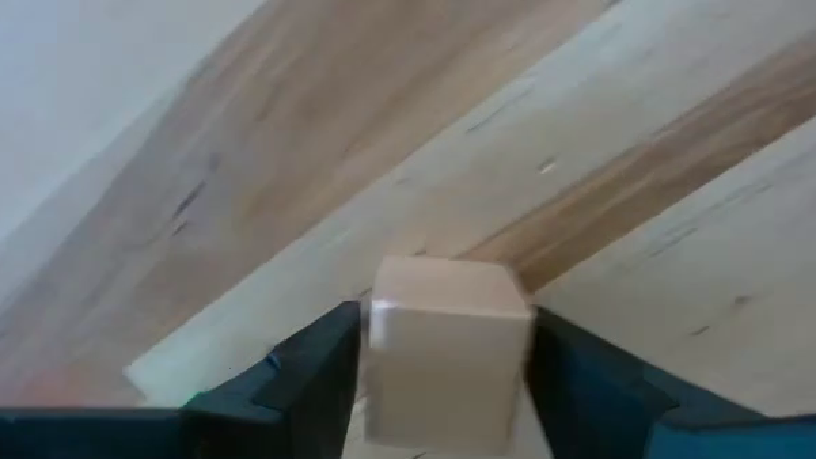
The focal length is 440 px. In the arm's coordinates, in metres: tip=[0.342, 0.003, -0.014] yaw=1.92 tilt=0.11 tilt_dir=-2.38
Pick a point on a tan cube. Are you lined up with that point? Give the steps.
Tan cube: pixel (448, 352)
Going straight down, the gripper lands at: (448, 325)
Offset right in the picture ≈ -0.001 m
Offset up in the picture ≈ 0.006 m, after correcting for the viewing angle (in raw pixels, the point is below the landing spot)
Picture right, in the arm's axes = (cos(yaw), sin(yaw)) = (cos(1.92), sin(1.92)) = (-0.342, 0.940)
Picture up, in the arm's axes = (-sin(yaw), cos(yaw)) = (-0.940, -0.342)
Move = offset right × picture right + offset up × picture up = -0.001 × (-0.342, 0.940) + 0.006 × (-0.940, -0.342) = (-0.005, -0.003) m
New position = tip + move = (0.342, 0.003) + (-0.005, -0.003) = (0.337, 0.000) m
Distance to move = √((-0.005)² + (-0.003)²) = 0.006 m
Lined up (within 0.02 m)? 0.006 < 0.02, so yes
